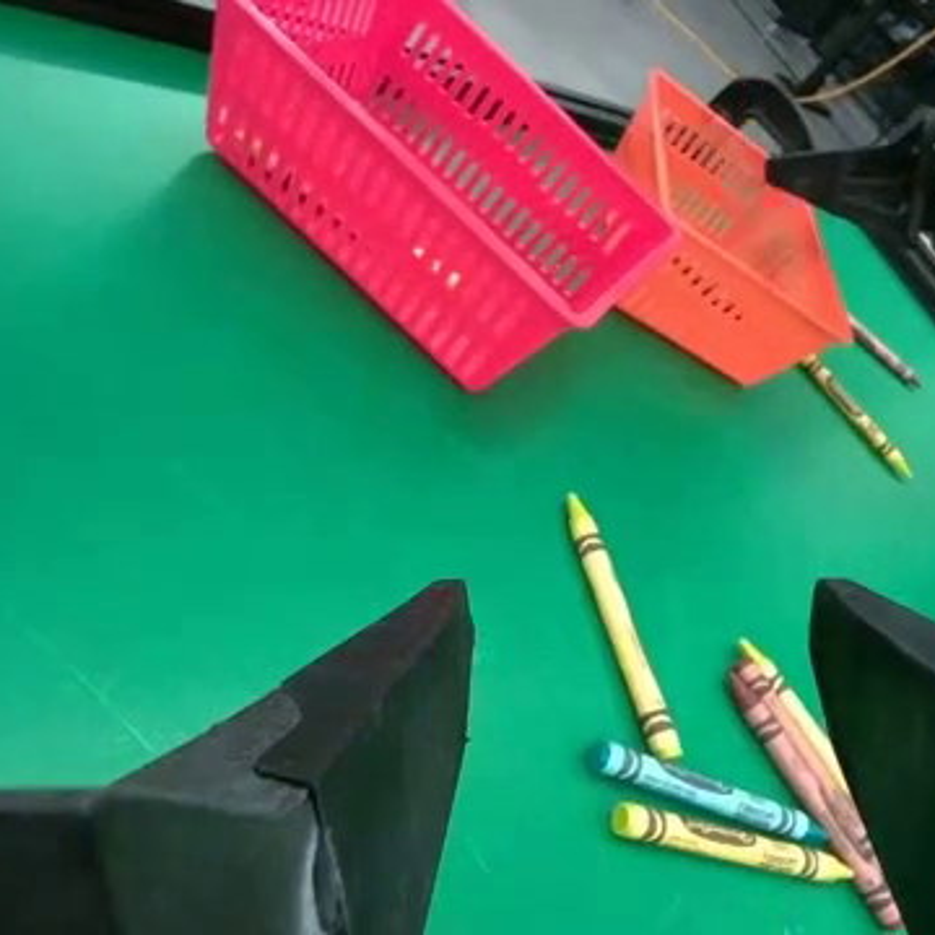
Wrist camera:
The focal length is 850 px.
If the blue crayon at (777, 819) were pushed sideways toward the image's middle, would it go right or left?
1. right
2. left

2. left

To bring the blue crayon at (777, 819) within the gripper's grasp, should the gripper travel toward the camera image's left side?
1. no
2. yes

1. no

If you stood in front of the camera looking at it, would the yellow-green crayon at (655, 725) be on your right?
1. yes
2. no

2. no

